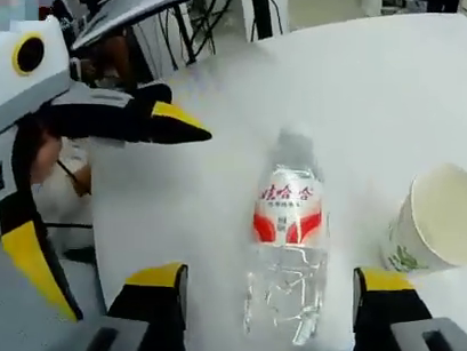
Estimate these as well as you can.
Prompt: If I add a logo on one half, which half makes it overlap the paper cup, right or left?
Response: Right.

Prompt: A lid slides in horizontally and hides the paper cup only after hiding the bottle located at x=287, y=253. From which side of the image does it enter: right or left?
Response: Left.

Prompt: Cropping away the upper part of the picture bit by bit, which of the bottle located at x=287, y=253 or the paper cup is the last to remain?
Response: The bottle.

